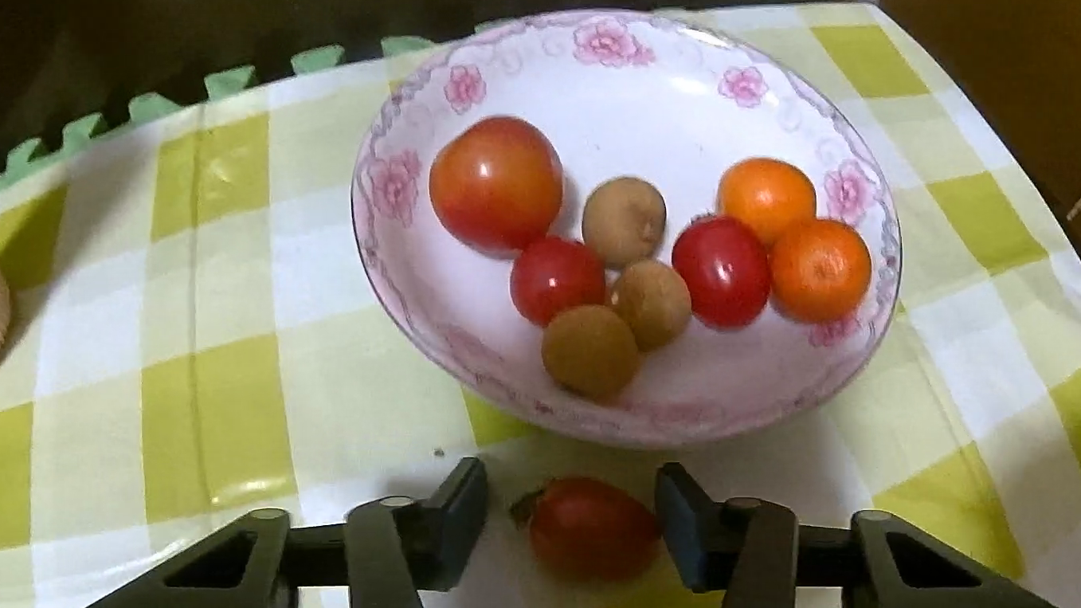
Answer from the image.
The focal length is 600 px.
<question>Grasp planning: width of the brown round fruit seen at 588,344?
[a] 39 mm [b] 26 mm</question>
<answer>[b]</answer>
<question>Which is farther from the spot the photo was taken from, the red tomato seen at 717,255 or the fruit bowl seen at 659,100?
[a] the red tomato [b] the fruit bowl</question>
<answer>[b]</answer>
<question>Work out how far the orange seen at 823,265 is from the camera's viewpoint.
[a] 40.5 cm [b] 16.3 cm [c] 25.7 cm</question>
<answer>[b]</answer>
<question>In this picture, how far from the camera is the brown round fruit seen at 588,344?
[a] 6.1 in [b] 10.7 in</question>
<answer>[a]</answer>
